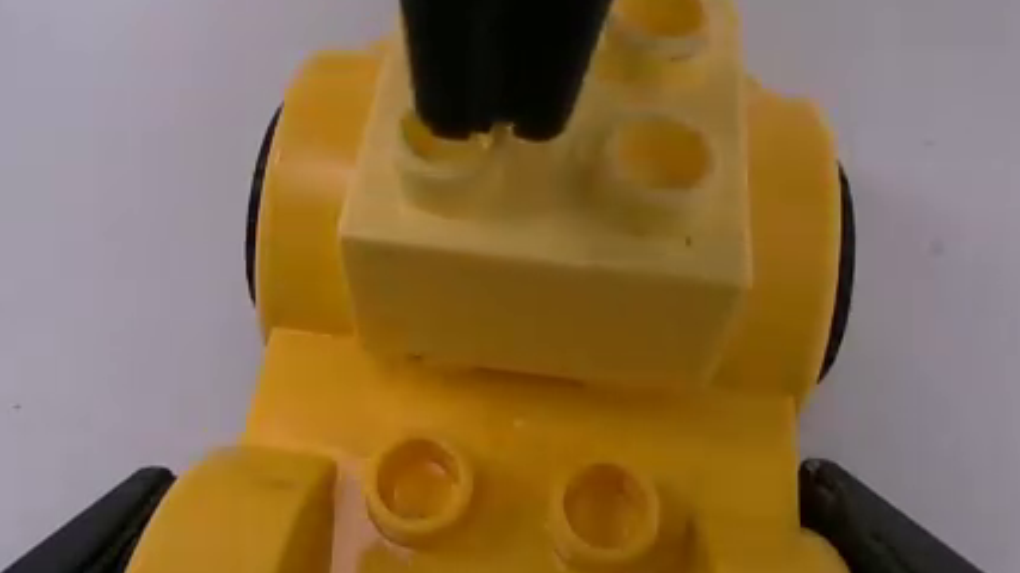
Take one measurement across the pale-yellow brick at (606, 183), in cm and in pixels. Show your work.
True size ~ 3.2 cm
Edge pixels: (349, 183), (746, 183)
Size in pixels = 746 - 349 = 397 px
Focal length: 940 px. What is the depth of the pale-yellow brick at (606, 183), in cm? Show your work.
Depth = focal length * true size / size in pixels = 940 * 3.2 / 397 = 7.6 cm
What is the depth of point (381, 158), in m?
0.076
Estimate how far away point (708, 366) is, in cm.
8.0
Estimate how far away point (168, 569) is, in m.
0.069
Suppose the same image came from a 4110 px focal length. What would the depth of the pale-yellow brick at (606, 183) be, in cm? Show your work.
Depth = focal length * true size / size in pixels = 4110 * 3.2 / 397 = 33.1 cm
